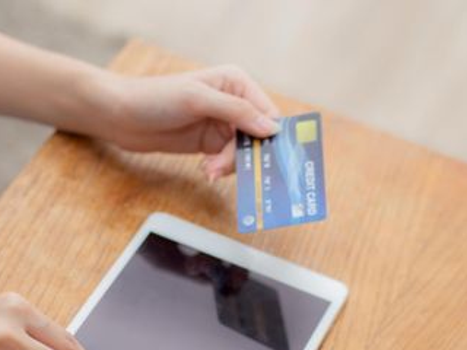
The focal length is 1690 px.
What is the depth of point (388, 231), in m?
1.169
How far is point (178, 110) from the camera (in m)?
1.165
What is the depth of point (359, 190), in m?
1.193
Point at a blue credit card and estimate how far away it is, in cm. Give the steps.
Pixel: (282, 175)
Edges: (260, 229), (305, 114)
Size in pixels = sqrt((305 - 260)^2 + (229 - 114)^2) = 123 px
Actual size: about 8.3 cm
Depth = focal length * actual size / size in pixels = 1690 * 8.3 / 123 = 114.0 cm
